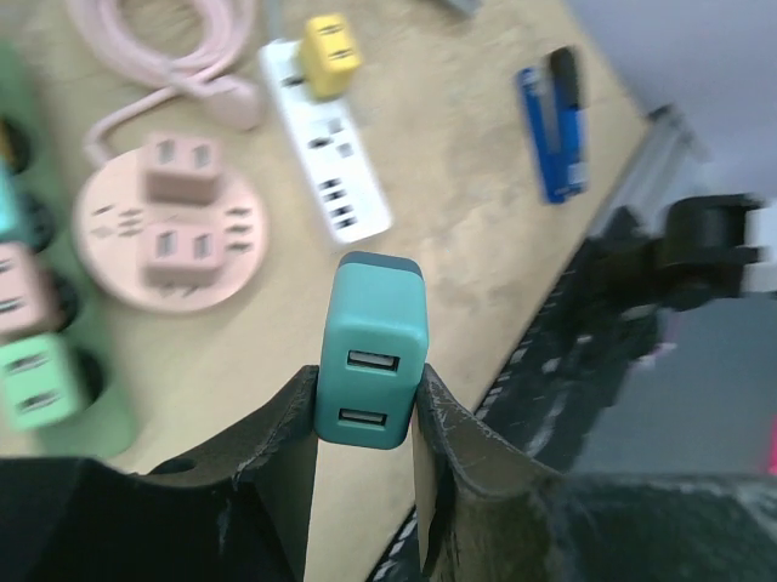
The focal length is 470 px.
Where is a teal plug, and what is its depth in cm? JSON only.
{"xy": [370, 364], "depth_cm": 11.7}
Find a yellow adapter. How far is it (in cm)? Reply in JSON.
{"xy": [330, 55], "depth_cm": 31.3}
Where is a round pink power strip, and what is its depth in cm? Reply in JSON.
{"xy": [115, 247], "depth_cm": 27.5}
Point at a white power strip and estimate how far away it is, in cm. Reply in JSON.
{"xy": [328, 158], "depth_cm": 35.0}
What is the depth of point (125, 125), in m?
0.316
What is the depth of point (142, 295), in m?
0.277
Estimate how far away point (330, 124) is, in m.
0.356
